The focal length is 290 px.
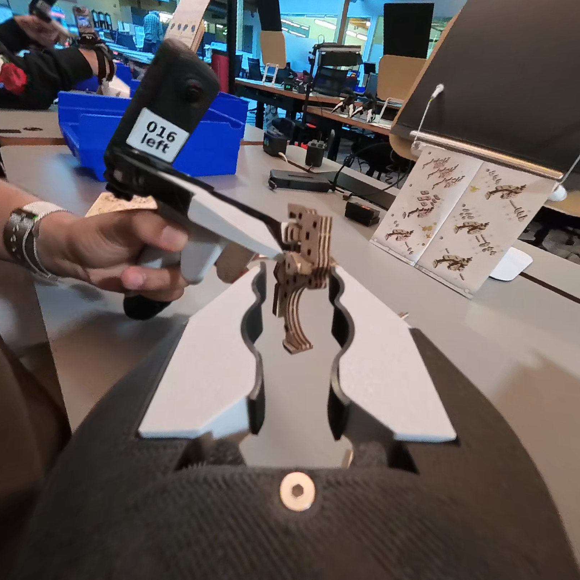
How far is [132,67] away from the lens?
1.086 metres

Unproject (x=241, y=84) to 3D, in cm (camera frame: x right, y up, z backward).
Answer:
(-46.3, 202.4, -287.9)

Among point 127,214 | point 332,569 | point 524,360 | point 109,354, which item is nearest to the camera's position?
point 332,569

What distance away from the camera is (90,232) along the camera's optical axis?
0.216 metres

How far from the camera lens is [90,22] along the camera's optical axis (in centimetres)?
88.7

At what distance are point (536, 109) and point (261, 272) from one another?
460 mm

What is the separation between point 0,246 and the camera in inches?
9.74

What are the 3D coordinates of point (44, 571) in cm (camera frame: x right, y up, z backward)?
(-3.7, -4.3, -4.5)

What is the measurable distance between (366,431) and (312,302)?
26.1 cm

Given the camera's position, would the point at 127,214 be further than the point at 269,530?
Yes

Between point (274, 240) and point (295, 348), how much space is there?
0.063 metres

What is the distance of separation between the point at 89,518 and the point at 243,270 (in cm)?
17.4

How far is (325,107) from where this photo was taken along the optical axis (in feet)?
7.982

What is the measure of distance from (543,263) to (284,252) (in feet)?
1.884

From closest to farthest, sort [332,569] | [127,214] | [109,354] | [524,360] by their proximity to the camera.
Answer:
1. [332,569]
2. [127,214]
3. [109,354]
4. [524,360]

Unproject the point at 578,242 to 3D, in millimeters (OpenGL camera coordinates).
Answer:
(2814, 468, -2709)

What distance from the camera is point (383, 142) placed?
192.1 centimetres

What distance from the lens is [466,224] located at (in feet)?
1.268

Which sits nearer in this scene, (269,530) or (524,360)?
(269,530)

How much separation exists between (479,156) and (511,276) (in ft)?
0.618

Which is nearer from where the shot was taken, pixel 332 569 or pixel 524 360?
pixel 332 569

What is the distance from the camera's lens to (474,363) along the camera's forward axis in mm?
284

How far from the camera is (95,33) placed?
86.7 cm
